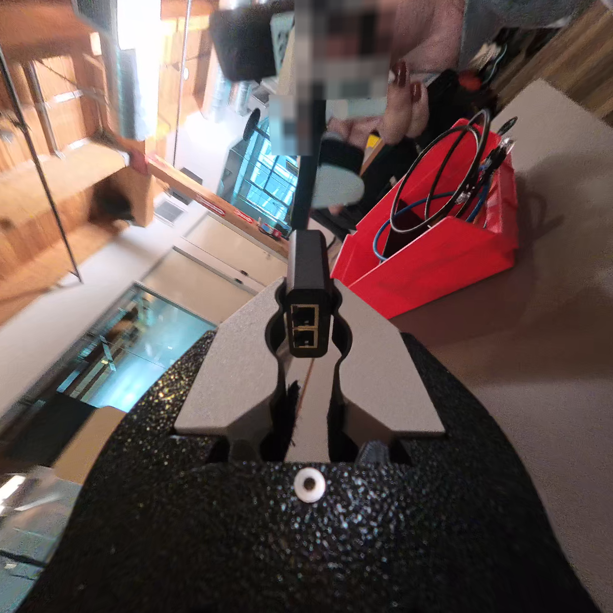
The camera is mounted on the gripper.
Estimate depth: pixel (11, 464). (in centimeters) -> About 267.6 cm from the camera.
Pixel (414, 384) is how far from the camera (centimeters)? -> Around 7.5 cm.
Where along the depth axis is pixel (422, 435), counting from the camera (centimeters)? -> That's 6.3 cm.
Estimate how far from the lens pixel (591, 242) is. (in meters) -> Somewhere near 0.222 m.
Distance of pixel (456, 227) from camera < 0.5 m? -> Yes.
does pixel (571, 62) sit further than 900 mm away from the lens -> Yes.
